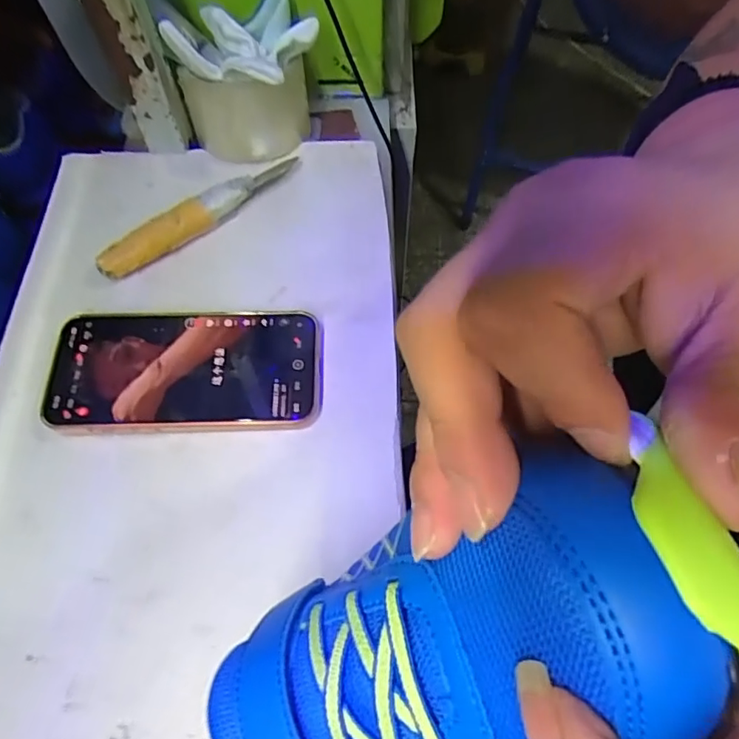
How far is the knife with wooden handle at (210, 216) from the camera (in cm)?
39.6
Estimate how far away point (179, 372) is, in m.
0.338
